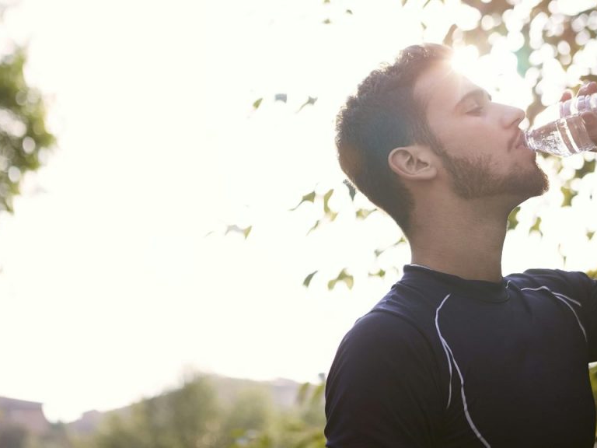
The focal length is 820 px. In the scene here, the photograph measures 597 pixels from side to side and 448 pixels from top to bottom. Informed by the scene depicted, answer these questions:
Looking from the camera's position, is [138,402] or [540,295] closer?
[540,295]

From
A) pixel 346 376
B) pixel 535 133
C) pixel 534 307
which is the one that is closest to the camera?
pixel 346 376

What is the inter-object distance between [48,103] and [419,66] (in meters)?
19.6

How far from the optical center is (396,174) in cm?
245

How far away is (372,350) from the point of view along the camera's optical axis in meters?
1.81

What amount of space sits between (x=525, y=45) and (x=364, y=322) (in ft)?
7.42

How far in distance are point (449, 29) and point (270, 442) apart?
198cm

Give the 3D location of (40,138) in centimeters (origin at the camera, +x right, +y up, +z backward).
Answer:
(-650, 214, -2064)

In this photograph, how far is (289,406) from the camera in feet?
202

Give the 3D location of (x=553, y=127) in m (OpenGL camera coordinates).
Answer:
(0.84, 0.32, -2.69)

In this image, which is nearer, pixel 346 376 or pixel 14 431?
pixel 346 376

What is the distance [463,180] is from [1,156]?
64.5 feet

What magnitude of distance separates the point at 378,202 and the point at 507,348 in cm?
68

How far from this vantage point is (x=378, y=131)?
99.7 inches

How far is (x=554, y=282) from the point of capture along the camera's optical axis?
2.40 metres

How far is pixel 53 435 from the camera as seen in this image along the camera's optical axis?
72378 mm

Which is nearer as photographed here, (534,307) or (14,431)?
(534,307)

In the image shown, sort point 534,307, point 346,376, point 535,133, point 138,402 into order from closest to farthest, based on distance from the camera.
point 346,376 → point 534,307 → point 535,133 → point 138,402

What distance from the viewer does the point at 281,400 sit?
236ft

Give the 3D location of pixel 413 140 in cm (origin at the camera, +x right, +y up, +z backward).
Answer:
(35, 25, -244)

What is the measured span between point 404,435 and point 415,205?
86 cm

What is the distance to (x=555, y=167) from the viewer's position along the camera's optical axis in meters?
3.94

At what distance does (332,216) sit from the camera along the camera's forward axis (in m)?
3.58
